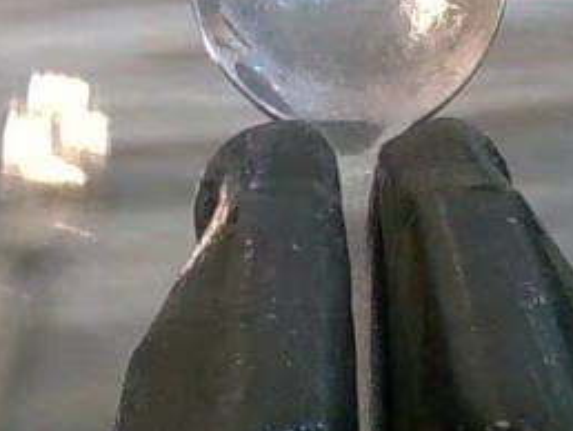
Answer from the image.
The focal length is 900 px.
<question>The surface at (427, 181) is how far from the camera?</question>
<answer>~3.3 inches</answer>
<question>How much distance separates the camera from the surface at (543, 287)?</question>
<answer>~2.6 inches</answer>
<question>Is the surface at (372, 72) in excess of 9.3 inches from the lens?</question>
<answer>no</answer>
<question>Which sits closer to the camera, the surface at (58, 16) or the surface at (127, 303), in this frame?</question>
<answer>the surface at (127, 303)</answer>
<question>Estimate depth: the surface at (538, 101).</question>
<answer>~11.6 inches</answer>
<question>distance camera the surface at (252, 165)</question>
<answer>~3.5 inches</answer>
<question>Between the surface at (372, 72) and the surface at (252, 165), what's the distance?</question>
<answer>~1.5 inches</answer>
